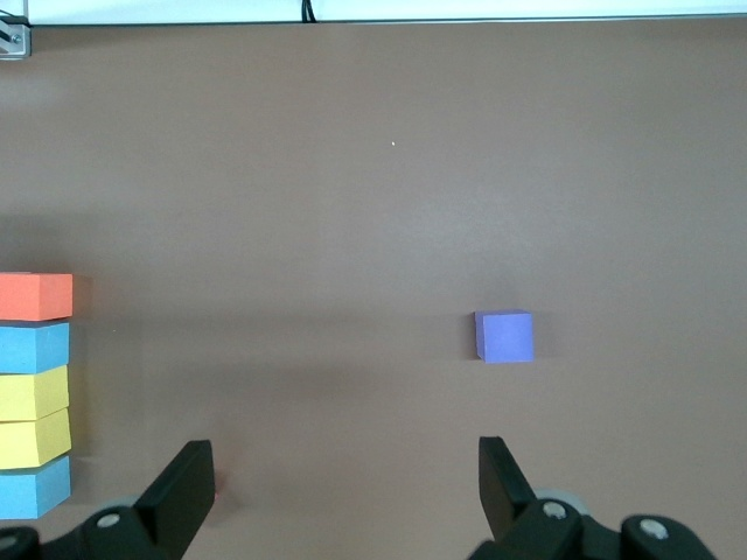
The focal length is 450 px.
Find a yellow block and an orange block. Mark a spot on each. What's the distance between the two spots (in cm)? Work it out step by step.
Yellow block: pixel (29, 397), depth: about 58.3 cm
Orange block: pixel (29, 296), depth: about 57.1 cm
Offset across the image: about 13.2 cm
Depth offset = 58.3 - 57.1 = 1.2 cm
Distance = sqrt(offset across the image^2 + depth offset^2) = sqrt(13.2^2 + 1.2^2) = 13.3 cm
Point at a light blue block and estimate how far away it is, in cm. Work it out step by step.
Location: (32, 347)
Opposite edges: (35, 322), (35, 372)
Span in the image = 372 - 322 = 50 px
Actual span: about 6.6 cm
Distance = focal length * actual span / span in the image = 450 * 6.6 / 50 = 59.4 cm
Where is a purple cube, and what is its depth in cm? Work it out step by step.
Location: (504, 331)
Opposite edges: (476, 337), (532, 335)
Span in the image = sqrt((532 - 476)^2 + (337 - 335)^2) = 56 px
Actual span: about 6.8 cm
Distance = focal length * actual span / span in the image = 450 * 6.8 / 56 = 54.6 cm
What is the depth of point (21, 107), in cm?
62.8
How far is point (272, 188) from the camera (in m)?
0.62
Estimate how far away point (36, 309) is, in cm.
57.4
